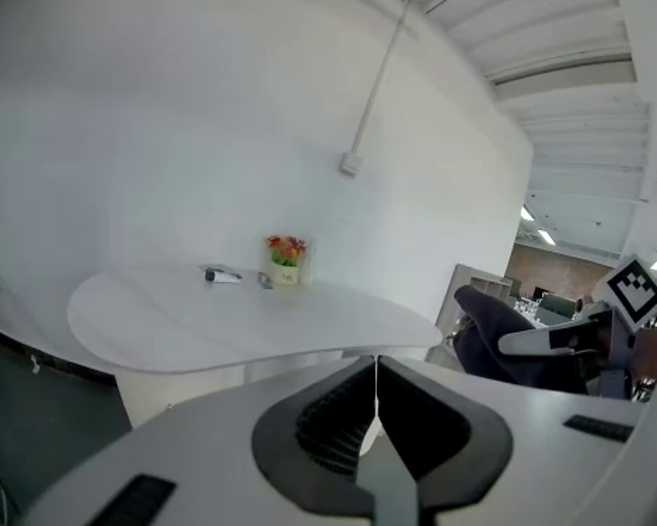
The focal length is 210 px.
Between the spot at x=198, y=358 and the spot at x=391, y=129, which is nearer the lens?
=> The spot at x=198, y=358
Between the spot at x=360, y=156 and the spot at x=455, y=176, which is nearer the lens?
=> The spot at x=360, y=156
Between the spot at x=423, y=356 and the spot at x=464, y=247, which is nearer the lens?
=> The spot at x=464, y=247
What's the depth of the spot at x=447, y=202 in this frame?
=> About 46.8 inches
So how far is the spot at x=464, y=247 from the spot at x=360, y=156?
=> About 40.9 inches
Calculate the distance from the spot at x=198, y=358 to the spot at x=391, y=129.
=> About 46.6 inches
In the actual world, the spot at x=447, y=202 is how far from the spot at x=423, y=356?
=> About 50.0 inches
